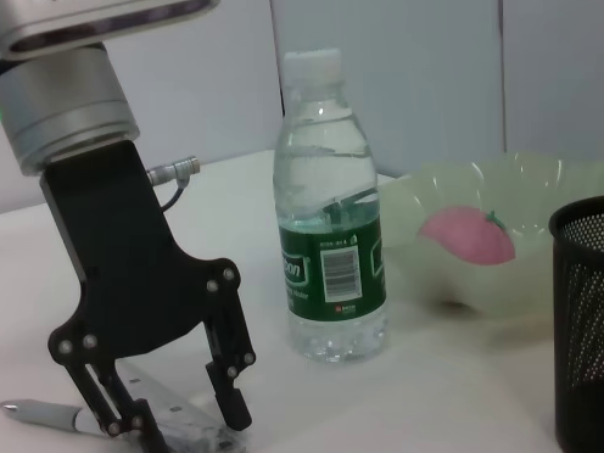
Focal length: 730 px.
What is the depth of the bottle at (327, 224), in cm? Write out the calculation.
Real size ≈ 17.9 cm
Edge pixels: (315, 52), (338, 360)
Size in pixels = √((338 − 315)² + (360 − 52)²) = 309 px
Distance = focal length × real size ÷ size in pixels = 730 × 17.9 ÷ 309 = 42.3 cm
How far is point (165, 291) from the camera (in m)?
0.311
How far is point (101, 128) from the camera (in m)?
0.303
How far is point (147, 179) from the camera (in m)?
0.315
